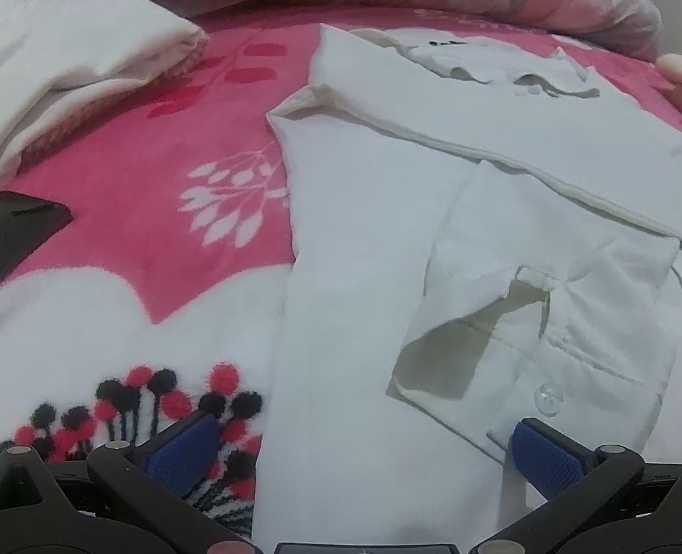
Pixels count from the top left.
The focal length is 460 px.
[request] Camera-to-pink blanket at (133, 168) range? [inches]
[reply] Approximately 10.1 inches.
[request] distance between the pink blanket at (133, 168) and the white shirt at (487, 253)? [inches]
[reply] ~8.3 inches
[request] Estimate the true distance between the surface at (356, 278) and the surface at (594, 402). [inches]
[reply] Best guess: 4.3 inches.
